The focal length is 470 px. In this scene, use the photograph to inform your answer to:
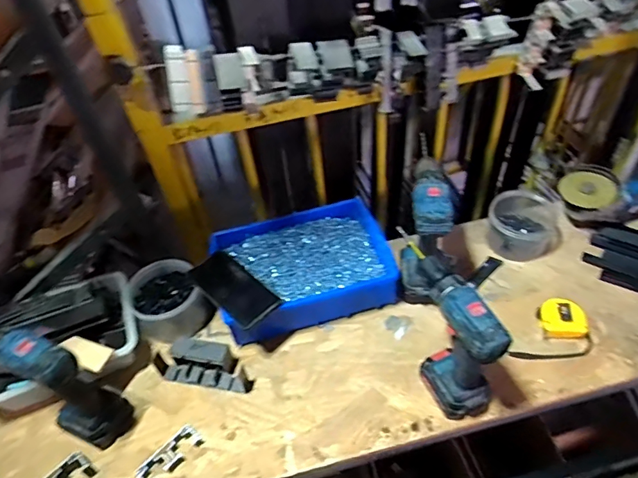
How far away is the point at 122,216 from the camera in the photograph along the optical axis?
740 mm

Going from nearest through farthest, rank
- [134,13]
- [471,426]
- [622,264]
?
1. [471,426]
2. [134,13]
3. [622,264]

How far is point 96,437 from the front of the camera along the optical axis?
0.679m

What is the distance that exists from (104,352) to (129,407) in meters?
0.091

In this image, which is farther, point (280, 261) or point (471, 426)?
point (280, 261)

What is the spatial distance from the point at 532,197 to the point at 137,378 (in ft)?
2.523

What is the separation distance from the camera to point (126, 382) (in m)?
0.774

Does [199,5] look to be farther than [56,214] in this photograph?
No

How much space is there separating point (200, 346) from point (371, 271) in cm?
30.3

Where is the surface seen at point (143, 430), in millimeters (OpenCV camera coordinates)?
(-264, 288, 719)

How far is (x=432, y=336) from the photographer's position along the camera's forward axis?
787 millimetres

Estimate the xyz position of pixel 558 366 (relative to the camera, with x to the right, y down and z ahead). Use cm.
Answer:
(37.3, 19.8, 73.1)

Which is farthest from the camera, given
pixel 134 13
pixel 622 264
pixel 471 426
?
pixel 622 264

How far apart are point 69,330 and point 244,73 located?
0.488 meters

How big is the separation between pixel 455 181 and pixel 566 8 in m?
1.263

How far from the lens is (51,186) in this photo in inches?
37.17

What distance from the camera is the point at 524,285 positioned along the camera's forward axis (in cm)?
83.3

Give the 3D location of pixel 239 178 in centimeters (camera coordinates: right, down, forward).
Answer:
(-17.3, -13.2, 103.1)

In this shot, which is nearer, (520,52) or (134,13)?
(134,13)

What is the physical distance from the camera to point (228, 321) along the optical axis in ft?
2.419

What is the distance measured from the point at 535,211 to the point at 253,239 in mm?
543

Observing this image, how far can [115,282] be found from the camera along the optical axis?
842 millimetres

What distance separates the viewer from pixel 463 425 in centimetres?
68.4
